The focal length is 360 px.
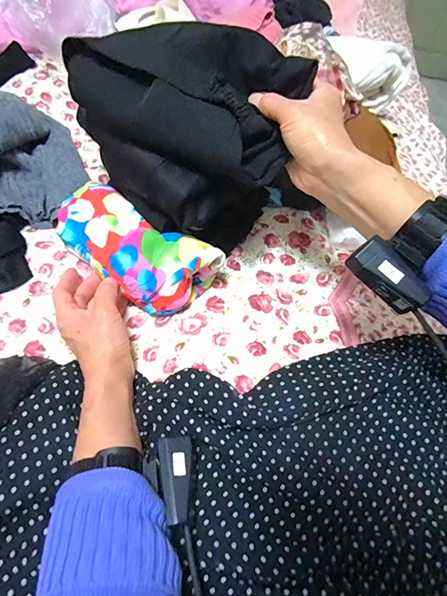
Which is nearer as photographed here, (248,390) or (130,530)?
(130,530)

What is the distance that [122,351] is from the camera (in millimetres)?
369

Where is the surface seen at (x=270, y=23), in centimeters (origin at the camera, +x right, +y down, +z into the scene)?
(6.7, -39.0, 51.8)

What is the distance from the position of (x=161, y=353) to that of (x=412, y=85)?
2.699 feet

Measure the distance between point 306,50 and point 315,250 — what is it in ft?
0.826

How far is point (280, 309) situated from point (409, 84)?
0.694m

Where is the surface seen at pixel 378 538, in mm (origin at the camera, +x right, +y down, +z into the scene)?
(133, 206, 313)

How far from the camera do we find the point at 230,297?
1.424ft

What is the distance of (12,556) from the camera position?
0.295 m

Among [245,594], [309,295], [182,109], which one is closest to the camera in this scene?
[245,594]

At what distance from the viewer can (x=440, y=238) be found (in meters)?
0.292

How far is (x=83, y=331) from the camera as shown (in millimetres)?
366

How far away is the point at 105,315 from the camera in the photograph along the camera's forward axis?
14.65 inches

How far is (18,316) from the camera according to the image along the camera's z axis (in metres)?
0.415

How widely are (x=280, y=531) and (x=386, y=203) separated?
0.962ft

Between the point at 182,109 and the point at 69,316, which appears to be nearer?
the point at 182,109

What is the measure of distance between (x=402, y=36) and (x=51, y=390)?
119.2 centimetres

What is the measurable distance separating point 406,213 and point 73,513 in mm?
342

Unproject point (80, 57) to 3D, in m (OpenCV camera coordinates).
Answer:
(-0.145, -0.245, 0.372)

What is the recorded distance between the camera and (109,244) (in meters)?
0.415

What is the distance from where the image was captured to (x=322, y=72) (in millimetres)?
444

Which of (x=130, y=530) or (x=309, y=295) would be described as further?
(x=309, y=295)

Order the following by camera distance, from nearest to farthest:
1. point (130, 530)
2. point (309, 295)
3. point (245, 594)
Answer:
point (130, 530)
point (245, 594)
point (309, 295)
